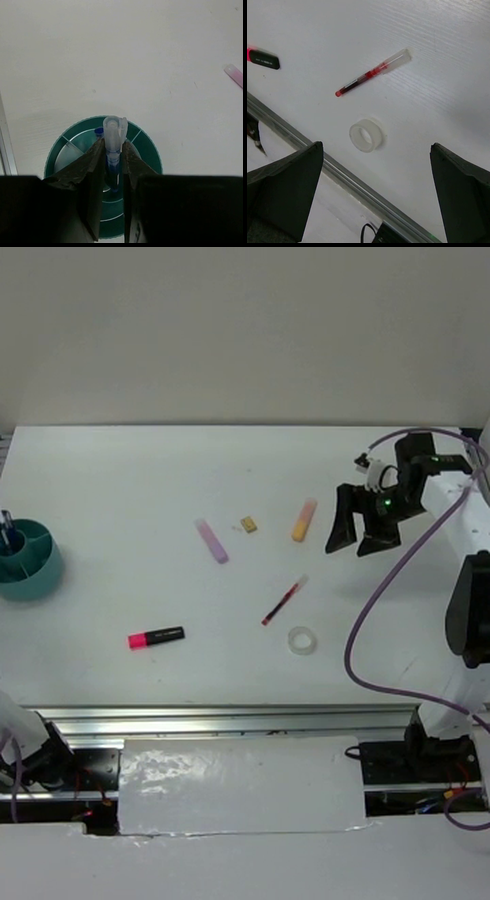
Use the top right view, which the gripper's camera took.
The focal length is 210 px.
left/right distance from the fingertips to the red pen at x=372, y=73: left 1.1cm
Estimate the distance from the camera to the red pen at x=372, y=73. 27.3cm
